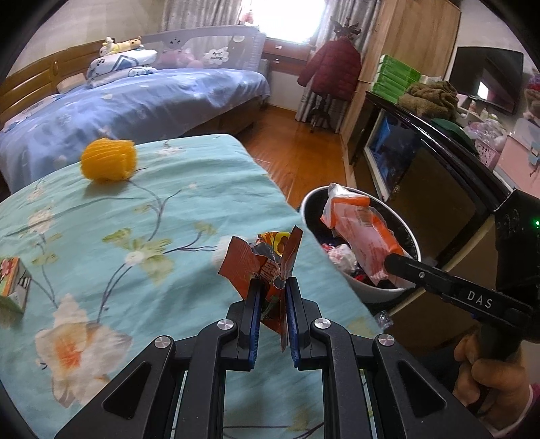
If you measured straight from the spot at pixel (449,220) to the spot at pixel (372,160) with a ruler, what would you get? about 66.6 cm
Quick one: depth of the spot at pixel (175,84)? about 56.5 cm
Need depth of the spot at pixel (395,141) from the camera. about 68.7 cm
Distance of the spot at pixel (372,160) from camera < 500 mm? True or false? false
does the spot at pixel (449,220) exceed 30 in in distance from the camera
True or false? false
